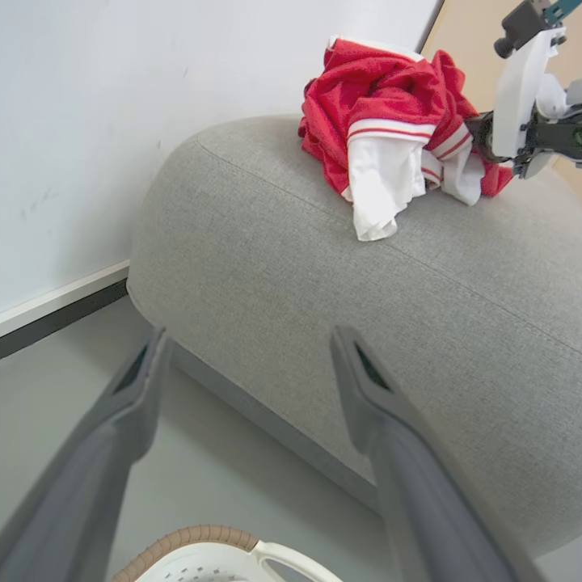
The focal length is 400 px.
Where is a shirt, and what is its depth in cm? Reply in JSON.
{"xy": [386, 106], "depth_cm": 33.6}
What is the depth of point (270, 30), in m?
0.624
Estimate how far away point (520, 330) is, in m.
0.310
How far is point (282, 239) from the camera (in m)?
0.367
